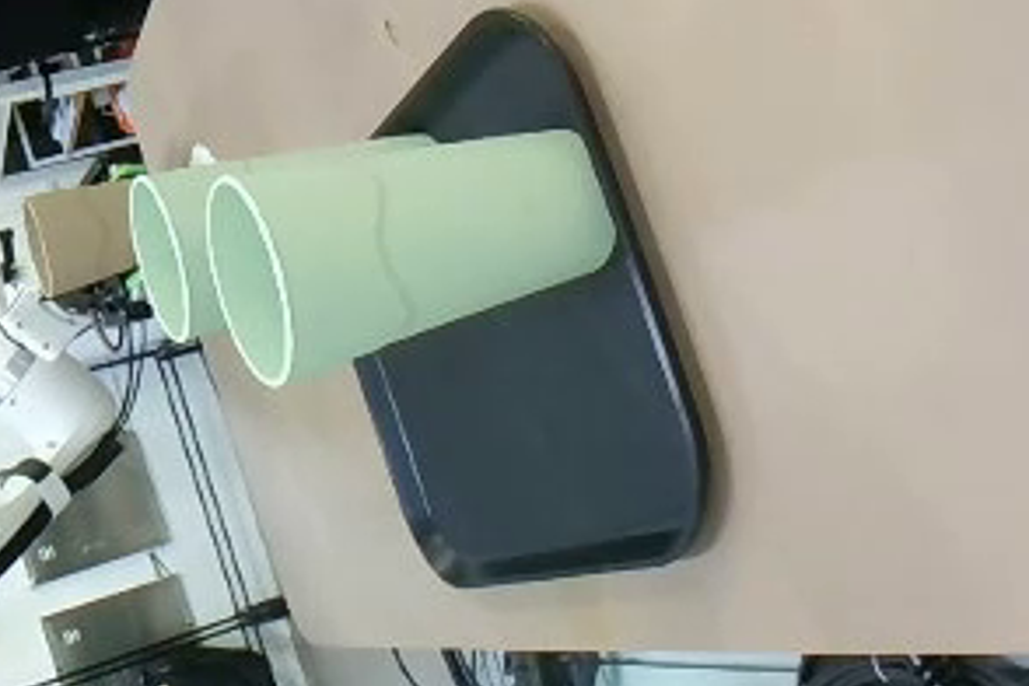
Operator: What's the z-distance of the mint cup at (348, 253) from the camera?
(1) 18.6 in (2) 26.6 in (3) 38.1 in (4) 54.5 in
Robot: 1
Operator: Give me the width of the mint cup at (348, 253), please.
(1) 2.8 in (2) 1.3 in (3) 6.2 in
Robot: 1
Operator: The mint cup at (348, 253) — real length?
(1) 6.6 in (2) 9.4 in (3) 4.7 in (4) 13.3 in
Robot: 1
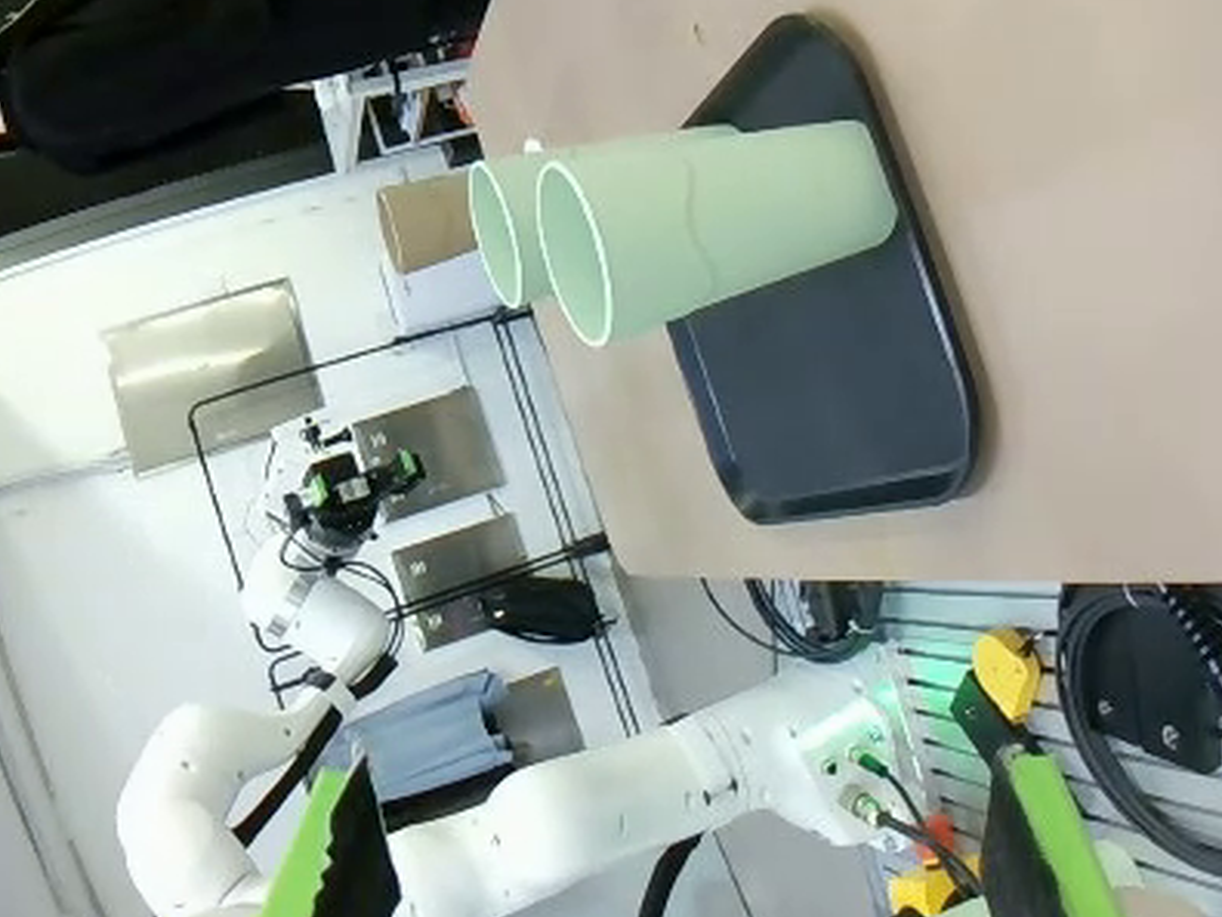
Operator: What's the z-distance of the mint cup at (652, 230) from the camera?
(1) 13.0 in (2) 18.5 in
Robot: 2
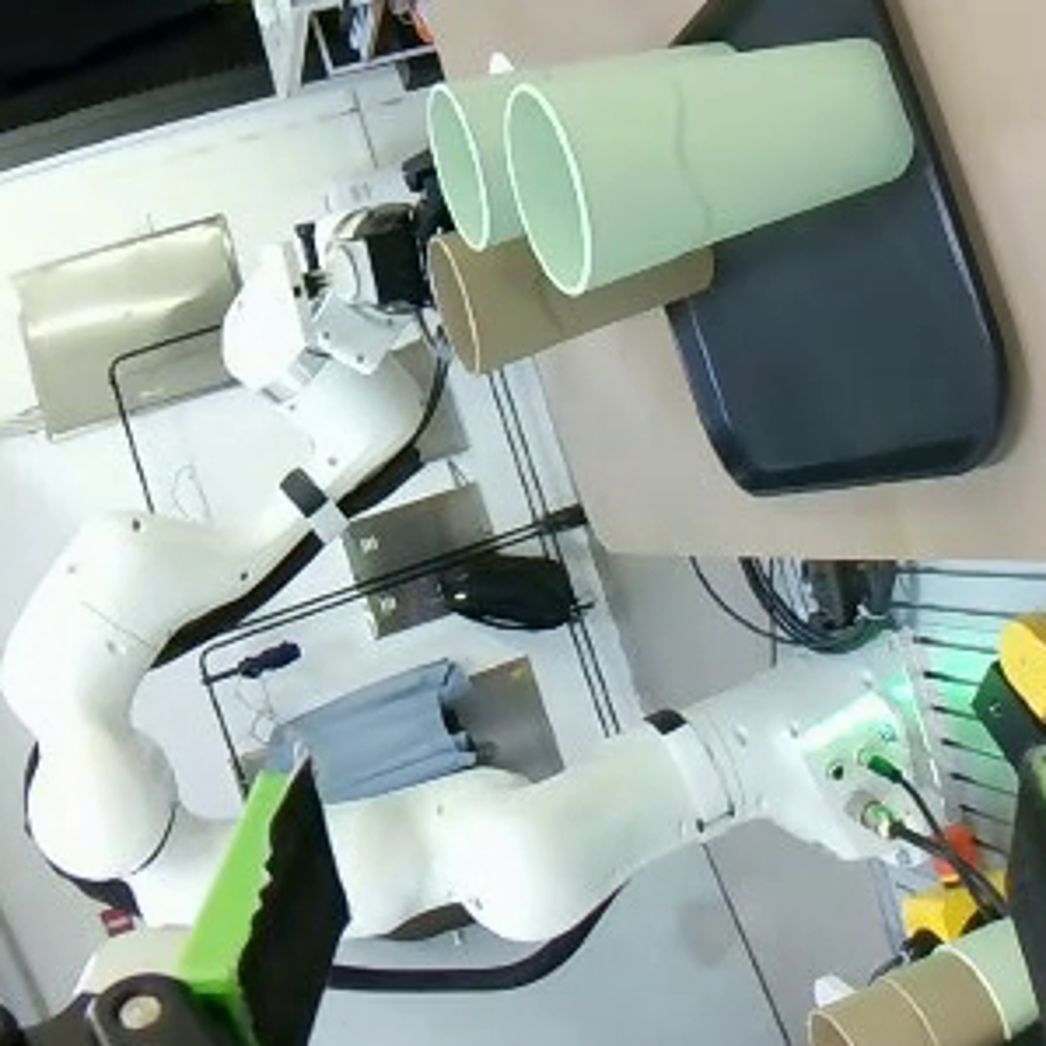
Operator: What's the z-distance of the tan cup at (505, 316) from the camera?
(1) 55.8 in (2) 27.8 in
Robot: 2
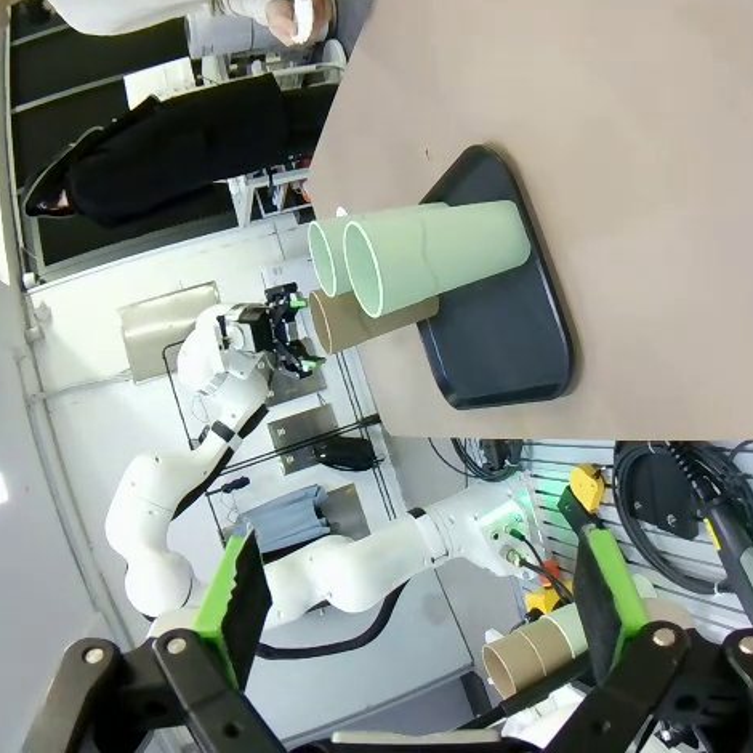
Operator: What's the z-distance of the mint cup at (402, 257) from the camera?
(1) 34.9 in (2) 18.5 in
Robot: 2
